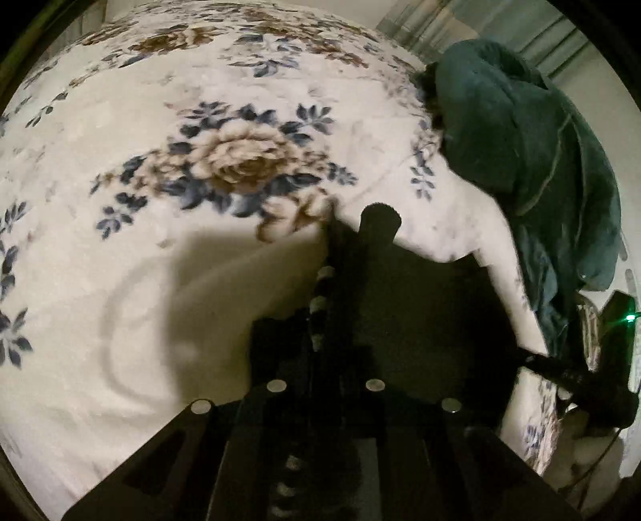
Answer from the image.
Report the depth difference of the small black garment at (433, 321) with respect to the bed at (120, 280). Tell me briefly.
The small black garment at (433, 321) is 0.083 metres farther back.
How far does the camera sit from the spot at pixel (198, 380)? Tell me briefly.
Roughly 0.128 metres from the viewpoint.
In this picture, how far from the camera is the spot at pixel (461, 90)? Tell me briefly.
Maybe 0.287 metres.
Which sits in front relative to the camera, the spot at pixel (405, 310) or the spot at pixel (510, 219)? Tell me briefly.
That would be the spot at pixel (405, 310).
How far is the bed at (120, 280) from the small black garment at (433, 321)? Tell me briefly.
approx 0.250 metres
